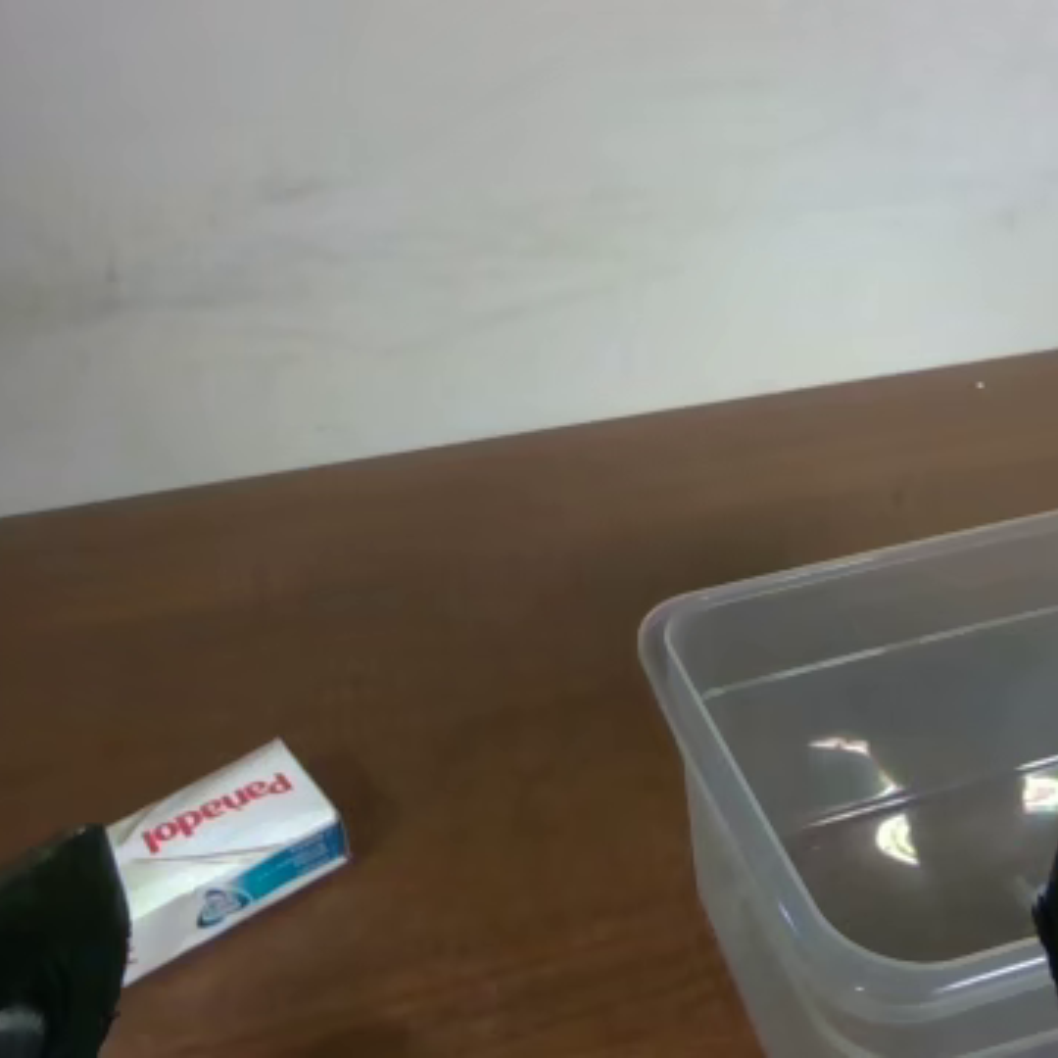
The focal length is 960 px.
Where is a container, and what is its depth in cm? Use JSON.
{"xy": [927, 692], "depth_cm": 29.9}
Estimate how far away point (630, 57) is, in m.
0.54
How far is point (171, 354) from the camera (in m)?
0.56
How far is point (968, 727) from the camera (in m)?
0.31
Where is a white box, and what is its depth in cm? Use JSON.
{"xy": [242, 839], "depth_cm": 29.9}
